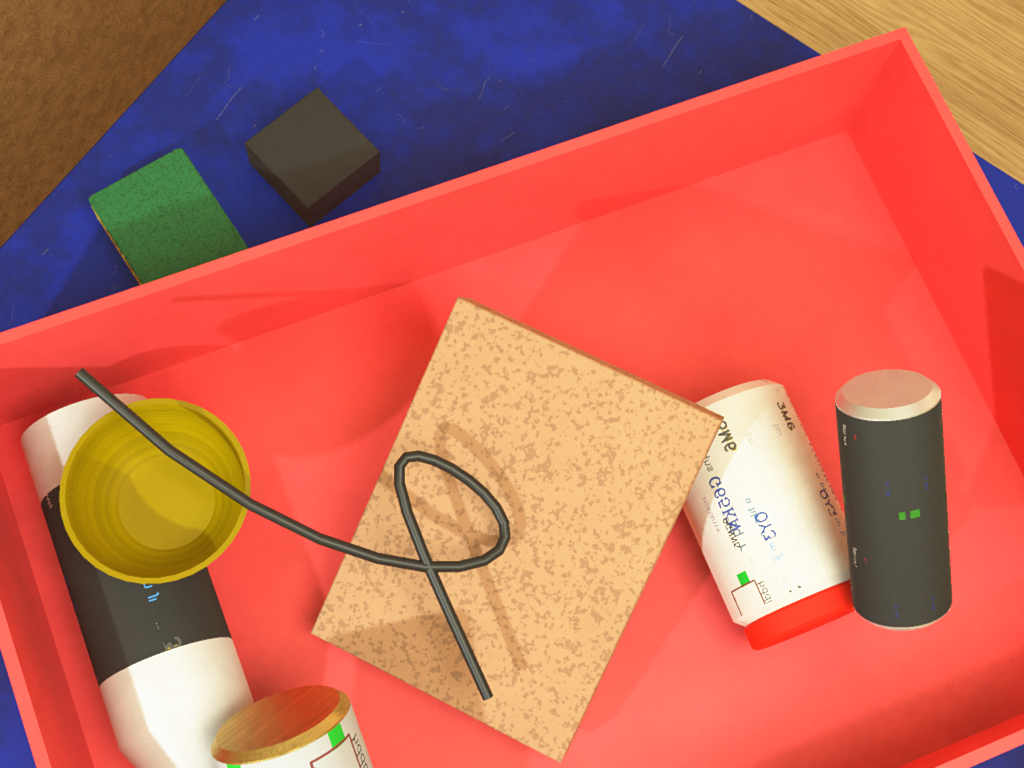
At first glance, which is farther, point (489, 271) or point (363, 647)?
point (489, 271)

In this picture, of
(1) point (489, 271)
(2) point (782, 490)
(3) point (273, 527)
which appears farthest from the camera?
(1) point (489, 271)

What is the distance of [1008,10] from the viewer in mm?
1775

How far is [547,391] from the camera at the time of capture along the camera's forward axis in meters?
0.82

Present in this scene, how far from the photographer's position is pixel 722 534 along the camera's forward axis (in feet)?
2.79

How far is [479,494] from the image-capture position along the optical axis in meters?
0.82

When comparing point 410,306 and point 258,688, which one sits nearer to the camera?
point 258,688

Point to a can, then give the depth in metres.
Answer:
(895, 498), 0.764 metres

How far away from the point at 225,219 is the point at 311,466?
0.16 meters

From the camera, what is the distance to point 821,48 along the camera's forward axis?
1.74m

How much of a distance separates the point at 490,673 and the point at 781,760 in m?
0.18

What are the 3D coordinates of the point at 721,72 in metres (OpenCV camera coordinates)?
(0.143, -0.212, 1.020)

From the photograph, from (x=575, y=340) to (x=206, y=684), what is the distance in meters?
0.32

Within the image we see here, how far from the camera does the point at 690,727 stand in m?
0.88

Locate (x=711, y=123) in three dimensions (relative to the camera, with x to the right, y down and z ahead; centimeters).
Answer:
(12.0, -15.7, 90.5)

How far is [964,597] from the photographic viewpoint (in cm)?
91.6

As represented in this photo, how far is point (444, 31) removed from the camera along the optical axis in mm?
1017

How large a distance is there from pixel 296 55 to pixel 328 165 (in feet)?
0.34
